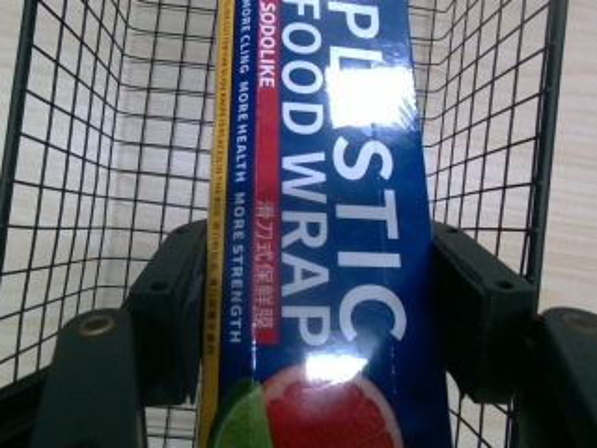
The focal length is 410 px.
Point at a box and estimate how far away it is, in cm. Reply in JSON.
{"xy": [325, 372], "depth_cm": 7.0}
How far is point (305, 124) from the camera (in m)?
0.083
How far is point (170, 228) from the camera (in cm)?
18.4
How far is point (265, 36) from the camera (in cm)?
8.8
